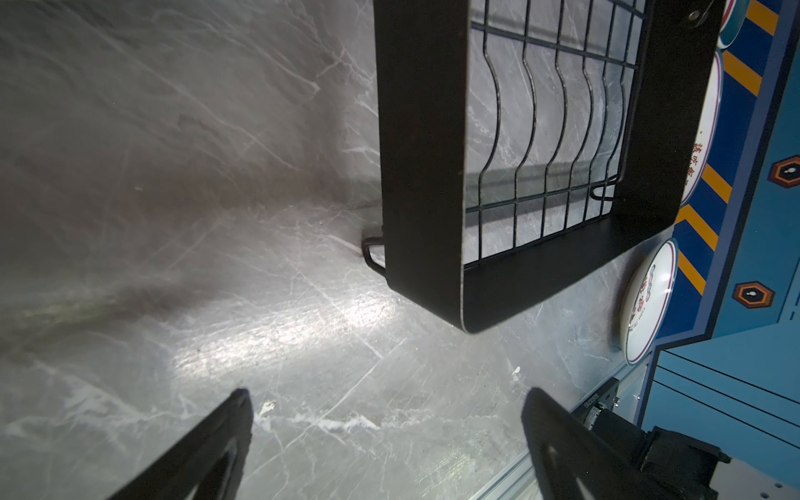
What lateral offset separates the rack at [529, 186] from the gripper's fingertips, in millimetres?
115 to the right

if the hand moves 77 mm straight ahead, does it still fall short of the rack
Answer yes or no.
yes

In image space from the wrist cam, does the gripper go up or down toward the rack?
up

